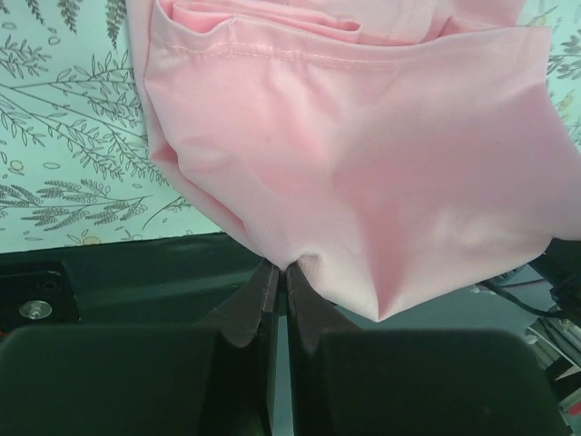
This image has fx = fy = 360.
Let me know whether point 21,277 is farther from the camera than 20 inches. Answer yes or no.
no
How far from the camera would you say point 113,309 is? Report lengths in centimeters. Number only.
28.9
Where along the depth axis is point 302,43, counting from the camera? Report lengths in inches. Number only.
7.7
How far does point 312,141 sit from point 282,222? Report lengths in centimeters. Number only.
7.7
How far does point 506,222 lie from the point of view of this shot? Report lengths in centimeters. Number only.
20.1
